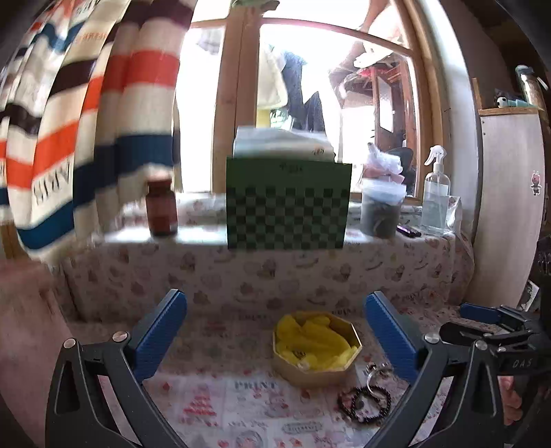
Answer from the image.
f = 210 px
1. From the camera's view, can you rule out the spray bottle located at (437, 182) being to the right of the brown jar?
No
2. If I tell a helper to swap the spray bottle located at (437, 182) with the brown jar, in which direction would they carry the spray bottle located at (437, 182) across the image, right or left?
Left
